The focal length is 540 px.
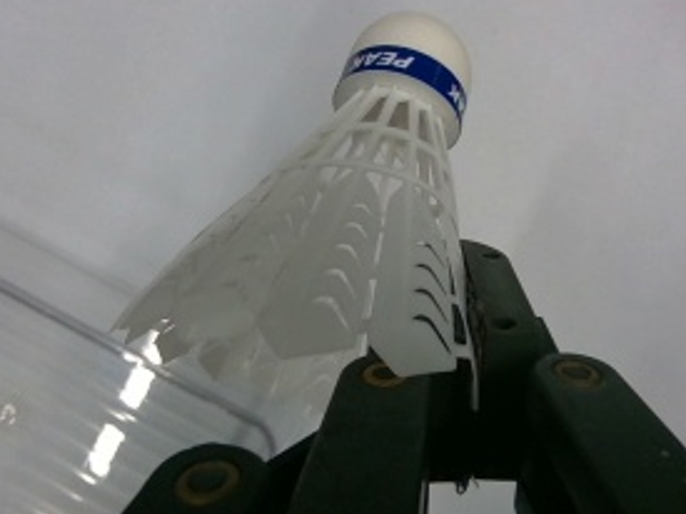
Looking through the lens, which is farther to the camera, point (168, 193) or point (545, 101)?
point (168, 193)

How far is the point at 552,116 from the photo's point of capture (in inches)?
9.34

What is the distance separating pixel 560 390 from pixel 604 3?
0.235 m

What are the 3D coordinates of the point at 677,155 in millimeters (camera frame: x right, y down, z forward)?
(150, -45, 228)

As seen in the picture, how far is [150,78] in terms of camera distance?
0.263 m

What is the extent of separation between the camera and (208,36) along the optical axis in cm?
26.1

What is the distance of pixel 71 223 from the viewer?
0.264 metres

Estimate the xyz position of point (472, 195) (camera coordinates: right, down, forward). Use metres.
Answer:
(0.059, -0.027, 0.240)

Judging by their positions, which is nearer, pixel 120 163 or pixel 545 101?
pixel 545 101

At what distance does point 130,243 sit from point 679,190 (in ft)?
0.819

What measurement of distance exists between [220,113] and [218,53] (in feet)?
0.093

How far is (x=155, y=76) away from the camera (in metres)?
0.263

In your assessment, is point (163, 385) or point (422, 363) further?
point (163, 385)

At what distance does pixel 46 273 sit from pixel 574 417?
0.855 ft

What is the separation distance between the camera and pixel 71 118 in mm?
267

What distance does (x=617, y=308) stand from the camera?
0.749 feet

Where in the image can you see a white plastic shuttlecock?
(338,250)

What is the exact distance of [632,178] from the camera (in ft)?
0.757
